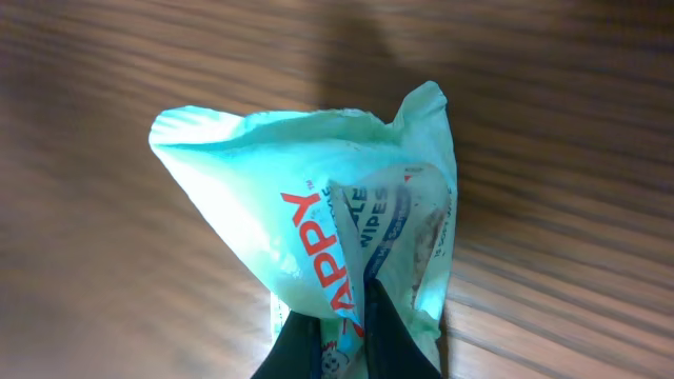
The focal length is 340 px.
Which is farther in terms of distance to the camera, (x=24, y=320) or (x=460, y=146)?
(x=24, y=320)

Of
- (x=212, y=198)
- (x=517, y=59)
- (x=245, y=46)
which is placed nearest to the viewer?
(x=212, y=198)

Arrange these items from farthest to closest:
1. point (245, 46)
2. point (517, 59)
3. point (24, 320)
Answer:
point (24, 320), point (245, 46), point (517, 59)

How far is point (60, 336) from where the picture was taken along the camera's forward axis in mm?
180

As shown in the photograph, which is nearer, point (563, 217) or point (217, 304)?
point (563, 217)

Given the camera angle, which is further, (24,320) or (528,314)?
(24,320)

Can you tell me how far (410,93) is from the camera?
0.334 ft

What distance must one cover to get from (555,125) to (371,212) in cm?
6.2

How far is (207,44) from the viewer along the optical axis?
0.412ft

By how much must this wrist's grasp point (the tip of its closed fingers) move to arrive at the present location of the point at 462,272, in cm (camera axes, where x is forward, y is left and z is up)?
(1.7, -4.2, 0.7)

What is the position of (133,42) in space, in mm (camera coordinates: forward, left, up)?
(135, 80, 58)

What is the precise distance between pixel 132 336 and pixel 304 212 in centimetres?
14.9

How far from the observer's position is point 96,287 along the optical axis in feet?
0.54

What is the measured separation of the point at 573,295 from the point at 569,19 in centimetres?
8.0

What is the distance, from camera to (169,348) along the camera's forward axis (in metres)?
0.16

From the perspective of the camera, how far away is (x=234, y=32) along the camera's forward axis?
122 mm

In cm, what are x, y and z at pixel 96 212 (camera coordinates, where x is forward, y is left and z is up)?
(15.7, 11.0, -1.1)

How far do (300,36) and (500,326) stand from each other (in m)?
0.12

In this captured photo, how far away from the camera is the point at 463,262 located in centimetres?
11.1

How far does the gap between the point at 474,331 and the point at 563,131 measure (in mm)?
69

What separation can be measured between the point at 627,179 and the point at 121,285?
20.0 centimetres

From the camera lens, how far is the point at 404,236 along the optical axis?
3.46 inches

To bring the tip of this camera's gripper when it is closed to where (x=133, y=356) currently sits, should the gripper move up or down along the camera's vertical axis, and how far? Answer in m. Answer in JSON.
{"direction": "down", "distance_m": 0.048}

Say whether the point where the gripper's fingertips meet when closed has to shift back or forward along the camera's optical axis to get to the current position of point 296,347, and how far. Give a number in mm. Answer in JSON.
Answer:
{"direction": "back", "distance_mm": 33}

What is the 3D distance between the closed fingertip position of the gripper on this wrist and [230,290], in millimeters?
64

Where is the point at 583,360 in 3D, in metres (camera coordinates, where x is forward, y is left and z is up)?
(0.105, -0.078, -0.054)

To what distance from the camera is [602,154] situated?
0.310 ft
